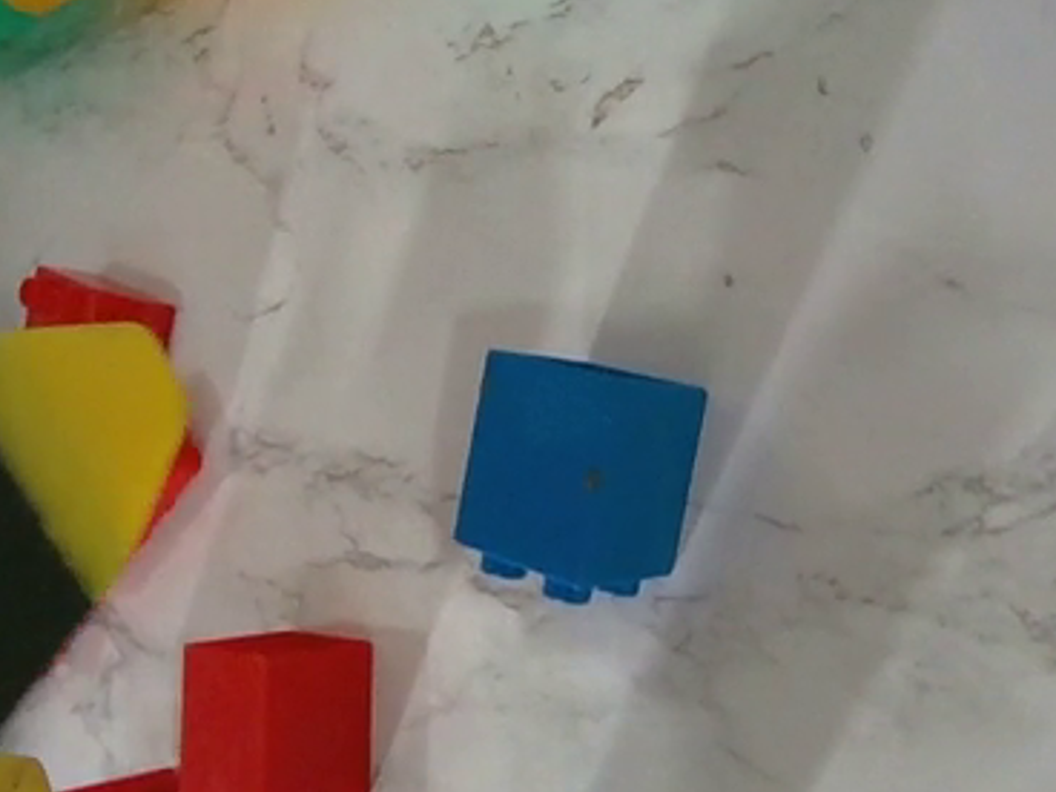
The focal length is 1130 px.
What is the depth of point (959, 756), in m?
0.191
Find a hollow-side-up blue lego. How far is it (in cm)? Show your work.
Position in the image: (583, 449)
Edges: (469, 461), (687, 502)
Size in pixels = sqrt((687 - 469)^2 + (502 - 461)^2) = 222 px
Actual size: about 4.3 cm
Depth = focal length * actual size / size in pixels = 1130 * 4.3 / 222 = 21.9 cm
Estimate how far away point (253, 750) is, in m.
0.249
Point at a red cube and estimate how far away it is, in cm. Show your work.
Position in the image: (276, 701)
Edges: (182, 738), (371, 738)
Size in pixels = 371 - 182 = 189 px
Actual size: about 4.3 cm
Depth = focal length * actual size / size in pixels = 1130 * 4.3 / 189 = 25.7 cm
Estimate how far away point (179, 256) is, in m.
0.331
